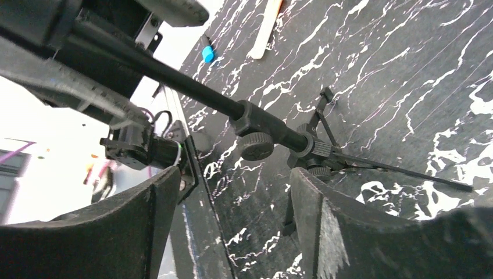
tcp to the white stick at (x=271, y=13) along the approach axis, how far
Answer:
14.4in.
Does the extended centerline of the gripper come within 1.2in of the round clamp knob at (x=256, y=146)? Reply YES or NO.
Answer:
YES.
How far must I translate sideways so my jaws align with the white stick at (x=271, y=13)?
Answer:
2.1in to the right.
How much further along its pointing direction must the tool tip go to reach the level of the round clamp knob at (x=256, y=146)?
Answer:
0.5in.
